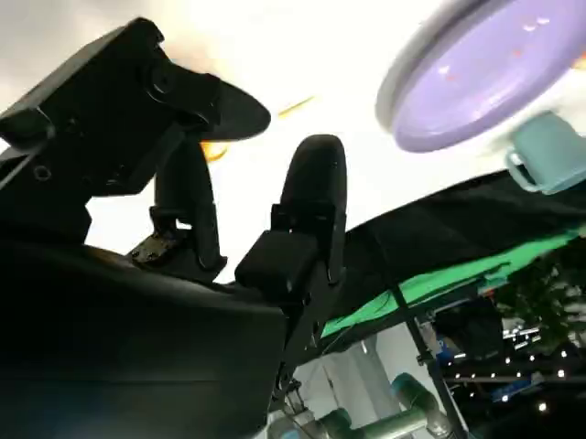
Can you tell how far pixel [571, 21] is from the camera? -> Roughly 30.6 centimeters.
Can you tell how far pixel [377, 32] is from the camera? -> Roughly 25.6 centimeters.
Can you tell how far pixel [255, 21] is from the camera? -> Roughly 21.6 centimeters.
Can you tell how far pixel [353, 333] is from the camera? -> Roughly 122.2 centimeters.
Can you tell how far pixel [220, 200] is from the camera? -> Roughly 38.8 centimeters.
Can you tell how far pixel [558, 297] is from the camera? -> Roughly 349.8 centimeters.
